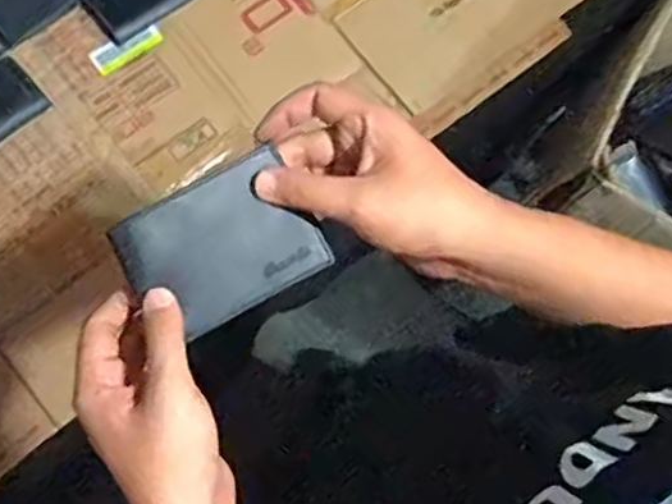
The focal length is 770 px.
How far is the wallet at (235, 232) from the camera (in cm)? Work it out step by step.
Opposite edges: (138, 297), (294, 212)
True size ≈ 10.6 cm
Apparent size = sqrt((294 - 138)^2 + (297 - 212)^2) = 178 px
Depth = focal length * true size / apparent size = 770 * 10.6 / 178 = 45.9 cm
